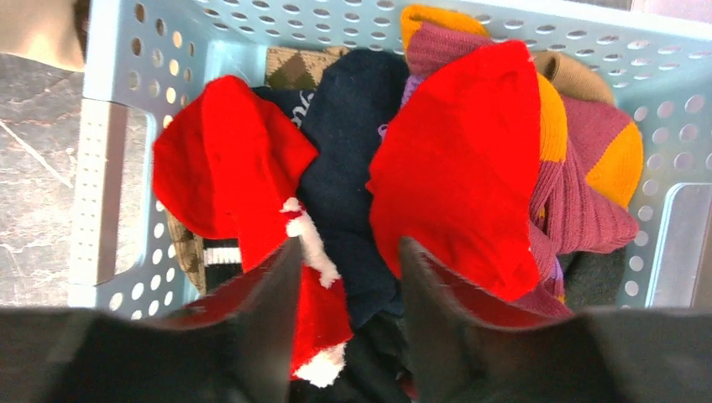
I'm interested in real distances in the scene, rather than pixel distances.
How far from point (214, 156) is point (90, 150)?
0.173 feet

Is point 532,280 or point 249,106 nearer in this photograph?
point 532,280

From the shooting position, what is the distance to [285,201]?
166 mm

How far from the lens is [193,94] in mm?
212

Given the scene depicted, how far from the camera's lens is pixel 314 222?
171 millimetres

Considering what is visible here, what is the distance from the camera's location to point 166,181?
0.185 m

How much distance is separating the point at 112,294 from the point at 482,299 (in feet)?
0.536

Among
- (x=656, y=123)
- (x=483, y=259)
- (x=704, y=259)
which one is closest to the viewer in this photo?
(x=483, y=259)

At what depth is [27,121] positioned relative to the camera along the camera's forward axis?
9.04 inches

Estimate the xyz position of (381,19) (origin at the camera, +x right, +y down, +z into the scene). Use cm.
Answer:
(1.3, -8.9, 17.5)

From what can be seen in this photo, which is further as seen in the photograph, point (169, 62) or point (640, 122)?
point (640, 122)

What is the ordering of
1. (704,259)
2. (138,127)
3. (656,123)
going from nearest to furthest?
(704,259)
(656,123)
(138,127)

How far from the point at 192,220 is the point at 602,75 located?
24.1 centimetres

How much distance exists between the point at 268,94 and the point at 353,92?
52 mm

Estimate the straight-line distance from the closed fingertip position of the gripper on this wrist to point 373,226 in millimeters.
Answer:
14

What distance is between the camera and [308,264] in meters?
0.152

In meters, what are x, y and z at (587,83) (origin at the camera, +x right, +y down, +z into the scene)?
(0.122, -0.063, 0.189)

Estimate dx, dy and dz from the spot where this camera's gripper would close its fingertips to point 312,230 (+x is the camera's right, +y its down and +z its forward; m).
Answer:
(-0.017, -0.005, 0.011)

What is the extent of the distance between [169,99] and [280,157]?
0.231 feet

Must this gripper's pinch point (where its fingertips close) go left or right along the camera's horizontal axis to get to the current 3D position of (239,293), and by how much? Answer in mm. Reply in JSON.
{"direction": "left", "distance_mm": 26}

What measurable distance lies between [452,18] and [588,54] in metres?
0.075

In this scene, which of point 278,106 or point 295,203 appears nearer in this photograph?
point 295,203

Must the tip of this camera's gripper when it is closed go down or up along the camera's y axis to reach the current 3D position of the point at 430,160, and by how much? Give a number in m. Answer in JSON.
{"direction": "up", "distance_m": 0.035}

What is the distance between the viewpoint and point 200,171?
197 mm

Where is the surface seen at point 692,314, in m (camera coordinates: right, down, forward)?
(0.032, 0.011, 0.034)

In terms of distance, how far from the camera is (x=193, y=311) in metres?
0.074

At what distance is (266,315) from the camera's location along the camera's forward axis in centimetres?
7.3
